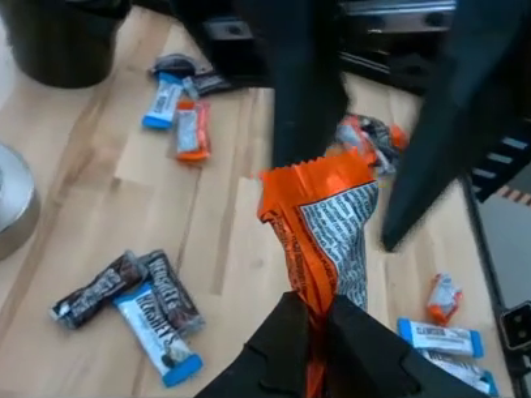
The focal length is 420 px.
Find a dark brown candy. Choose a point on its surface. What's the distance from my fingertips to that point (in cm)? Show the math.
Where the fingertips would meet: at (316, 312), depth ≈ 11.0 cm
Dark brown candy: at (121, 275), depth ≈ 36.7 cm
Ahead = object depth − fingertip depth = 36.7 − 11.0 = 25.7 cm
Right of the fingertips ≈ -14.6 cm
Down from the fingertips ≈ 1.3 cm
Straight-line distance = √(ahead² + right² + down²) = √(25.7² + (-14.6)² + 1.3²) = 29.6 cm
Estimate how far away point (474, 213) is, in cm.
57.9
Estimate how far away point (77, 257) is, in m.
0.380
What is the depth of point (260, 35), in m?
0.144
